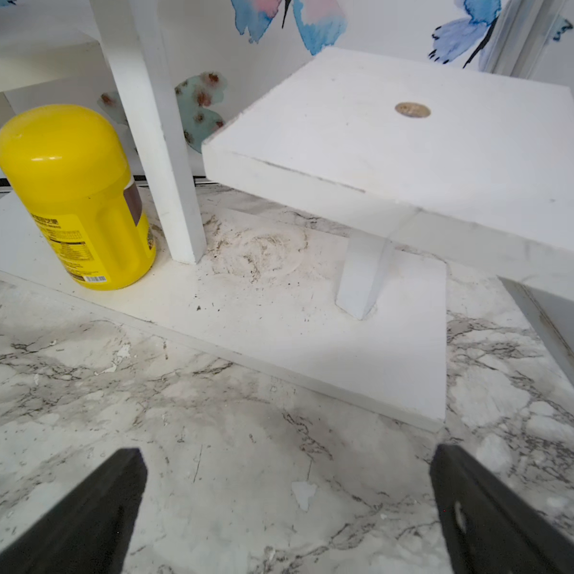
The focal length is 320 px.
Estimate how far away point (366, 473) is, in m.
0.20
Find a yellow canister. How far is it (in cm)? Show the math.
Location: (61, 156)
Opposite edges: (35, 222), (129, 166)
Size in the image = √((129 − 35)² + (222 − 166)²) = 109 px
True size ≈ 7.1 cm
Depth = focal length × true size ÷ size in the image = 320 × 7.1 ÷ 109 = 20.8 cm
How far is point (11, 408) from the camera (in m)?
0.23
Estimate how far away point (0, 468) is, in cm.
20.1
